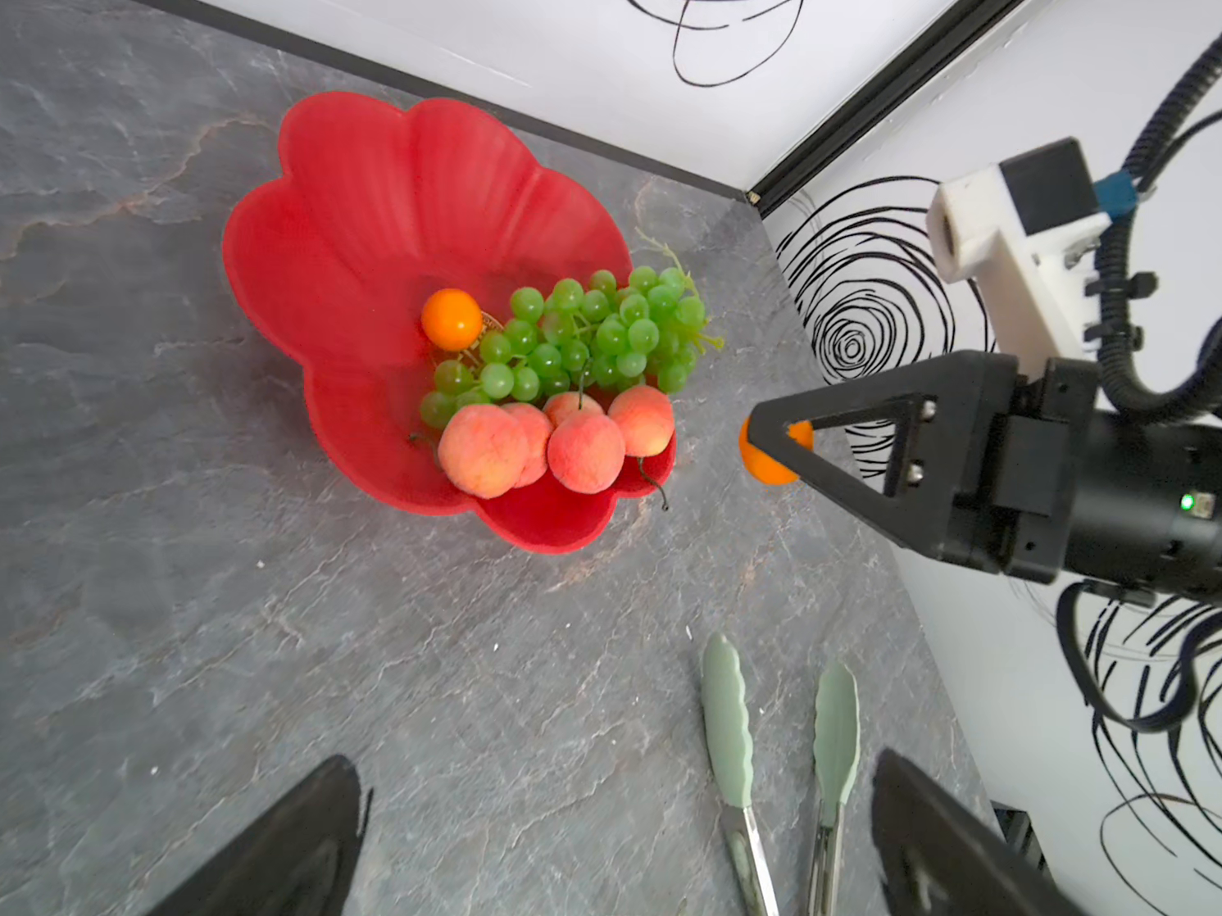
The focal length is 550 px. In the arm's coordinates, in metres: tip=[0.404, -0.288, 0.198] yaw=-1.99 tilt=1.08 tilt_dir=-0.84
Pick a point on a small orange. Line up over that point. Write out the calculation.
Small orange: at (452, 315)
Where the gripper would land: (331, 775)
Gap right in the picture ≈ 0.008 m
Gap up in the picture ≈ 0.210 m
Picture right, in the arm's axes = (cos(yaw), sin(yaw)) = (cos(-1.99), sin(-1.99)) = (-0.407, -0.913)
Picture up, in the arm's axes = (-sin(yaw), cos(yaw)) = (0.913, -0.407)
Move = gap right * picture right + gap up * picture up = 0.008 * (-0.407, -0.913) + 0.210 * (0.913, -0.407) = (0.188, -0.093) m
Target = tip + move = (0.404, -0.288) + (0.188, -0.093) = (0.592, -0.381) m
Length of the move = sqrt(0.188^2 + (-0.093)^2) = 0.210 m
Lined up already (within 0.02 m)? 0.210 >= 0.02, so no
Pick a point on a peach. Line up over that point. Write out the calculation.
Peach: at (588, 442)
Where the gripper would land: (331, 775)
Gap right in the picture ≈ 0.078 m
Gap up in the picture ≈ 0.143 m
Picture right, in the arm's axes = (cos(yaw), sin(yaw)) = (cos(-1.99), sin(-1.99)) = (-0.407, -0.913)
Picture up, in the arm's axes = (-sin(yaw), cos(yaw)) = (0.913, -0.407)
Move = gap right * picture right + gap up * picture up = 0.078 * (-0.407, -0.913) + 0.143 * (0.913, -0.407) = (0.099, -0.129) m
Target = tip + move = (0.404, -0.288) + (0.099, -0.129) = (0.503, -0.417) m
Length of the move = sqrt(0.099^2 + (-0.129)^2) = 0.163 m
Lined up already (within 0.02 m)? 0.163 >= 0.02, so no
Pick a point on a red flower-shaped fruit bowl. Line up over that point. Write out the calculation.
Red flower-shaped fruit bowl: at (413, 202)
Where the gripper would land: (331, 775)
Gap right in the picture ≈ -0.022 m (as if seen from straight overhead; perspective puts the point's pixel right of the landing spot)
Gap up in the picture ≈ 0.279 m
Picture right, in the arm's axes = (cos(yaw), sin(yaw)) = (cos(-1.99), sin(-1.99)) = (-0.407, -0.913)
Picture up, in the arm's axes = (-sin(yaw), cos(yaw)) = (0.913, -0.407)
Move = gap right * picture right + gap up * picture up = -0.022 * (-0.407, -0.913) + 0.279 * (0.913, -0.407) = (0.264, -0.093) m
Target = tip + move = (0.404, -0.288) + (0.264, -0.093) = (0.668, -0.381) m
Length of the move = sqrt(0.264^2 + (-0.093)^2) = 0.280 m
Lined up already (within 0.02 m)? 0.280 >= 0.02, so no
